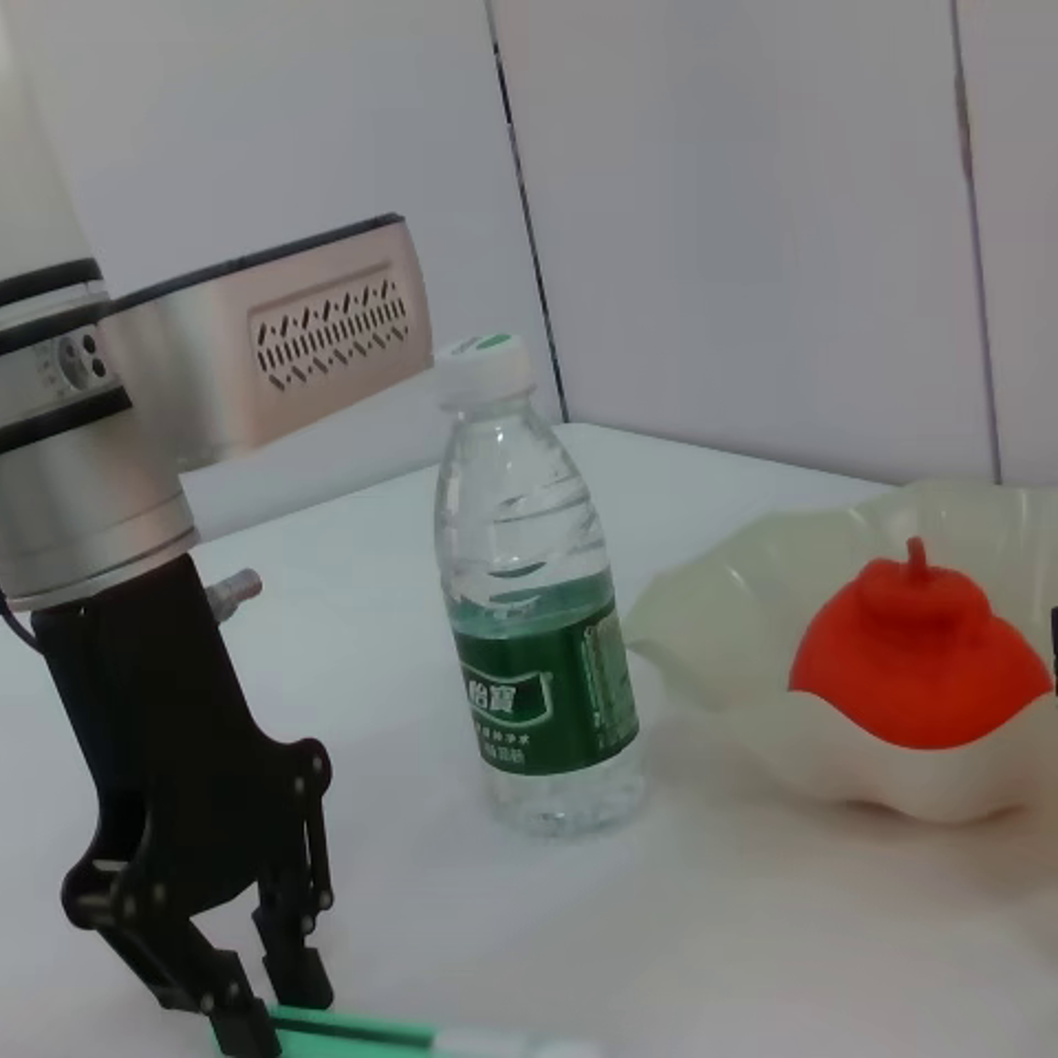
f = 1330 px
### Pretend the robot grabs the fruit plate @ 721,618 and brings it to the bottle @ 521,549. Does the gripper carry it left or right in the frame?
Left

### With an aperture of 10 cm, is the gripper wide enough for the bottle?
Yes

